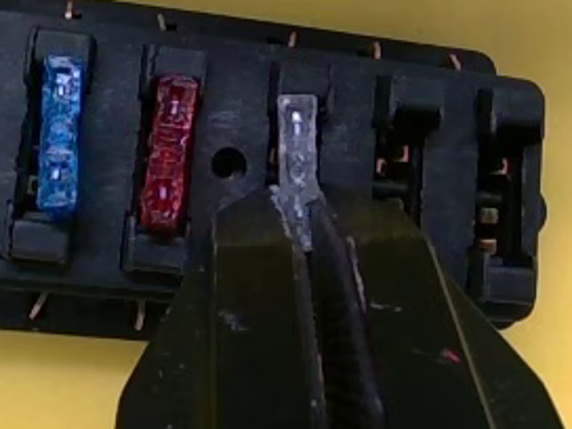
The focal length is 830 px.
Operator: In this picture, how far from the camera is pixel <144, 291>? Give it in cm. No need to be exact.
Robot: Approx. 10 centimetres.
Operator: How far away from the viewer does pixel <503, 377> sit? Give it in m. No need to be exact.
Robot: Approx. 0.07 metres.
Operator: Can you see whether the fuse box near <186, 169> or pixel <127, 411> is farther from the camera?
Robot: The fuse box near <186, 169>.
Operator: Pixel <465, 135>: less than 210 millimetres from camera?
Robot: Yes.
